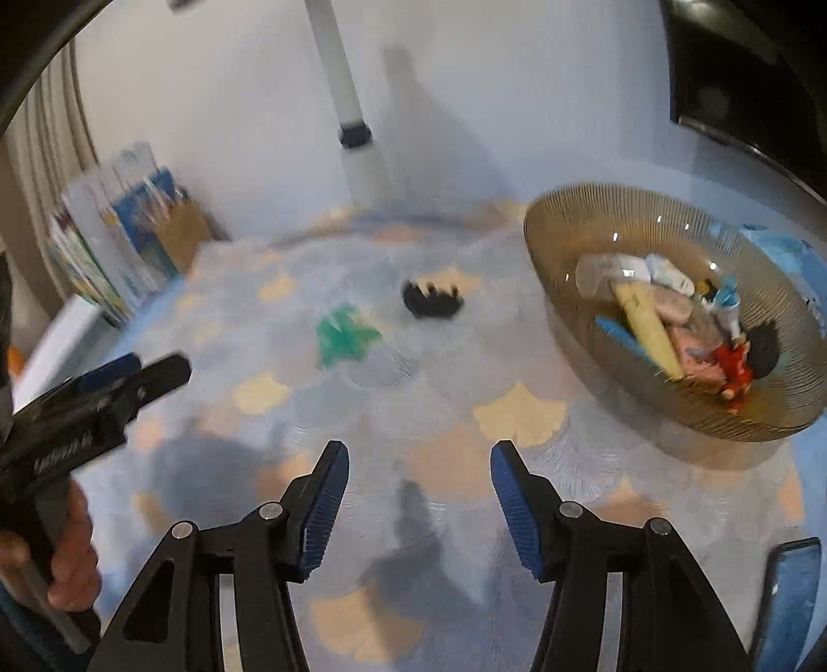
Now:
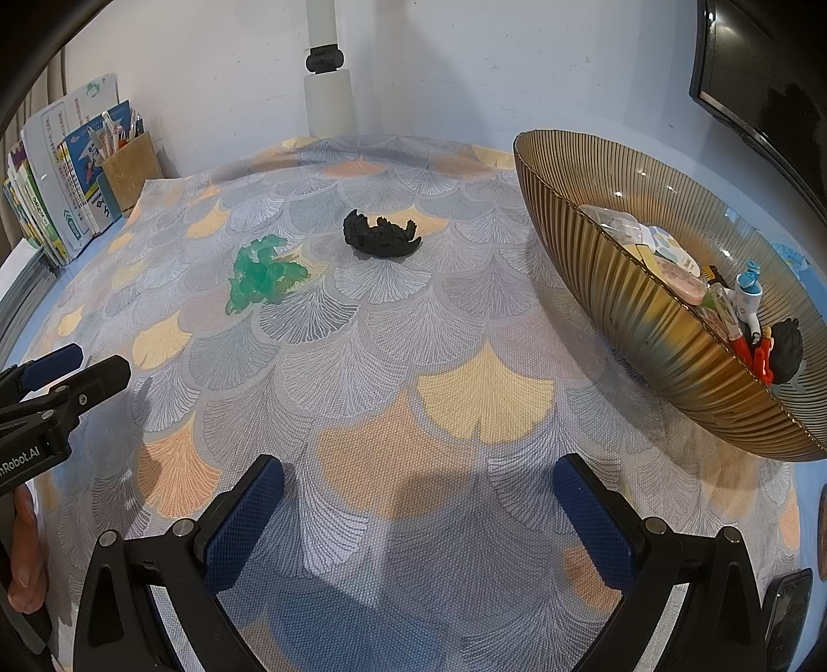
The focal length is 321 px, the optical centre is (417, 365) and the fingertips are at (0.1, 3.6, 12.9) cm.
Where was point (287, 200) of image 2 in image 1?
[348, 269]
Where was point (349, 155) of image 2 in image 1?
[391, 223]
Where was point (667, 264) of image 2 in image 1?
[659, 292]
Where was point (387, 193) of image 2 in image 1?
[429, 256]
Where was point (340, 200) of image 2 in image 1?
[392, 266]
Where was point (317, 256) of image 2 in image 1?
[384, 319]
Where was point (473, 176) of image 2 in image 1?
[497, 230]
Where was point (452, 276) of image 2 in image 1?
[489, 327]
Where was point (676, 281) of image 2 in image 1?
[666, 307]
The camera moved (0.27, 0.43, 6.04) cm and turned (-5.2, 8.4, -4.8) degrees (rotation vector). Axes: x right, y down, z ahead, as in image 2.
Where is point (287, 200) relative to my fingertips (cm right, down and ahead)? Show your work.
In image 1: (348, 269)
Lens distortion: too large to triangulate
Estimated depth ≈ 21.3 cm
Right of the camera ≈ -10.2 cm
Down from the camera ≈ -13.0 cm
From the fingertips = (right, down, depth) - fingertips = (-10.2, -13.0, 21.3) - (0.1, 3.6, 12.9) = (-10.3, -16.6, 8.4) cm
Would the fingertips close on that exact spot? no
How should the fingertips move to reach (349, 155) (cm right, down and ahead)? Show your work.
In image 1: (391, 223)
Lens distortion: too large to triangulate
Estimated depth ≈ 24.5 cm
Right of the camera ≈ -6.3 cm
Down from the camera ≈ -19.4 cm
From the fingertips = (right, down, depth) - fingertips = (-6.3, -19.4, 24.5) - (0.1, 3.6, 12.9) = (-6.4, -23.0, 11.6) cm
Would the fingertips close on that exact spot? no
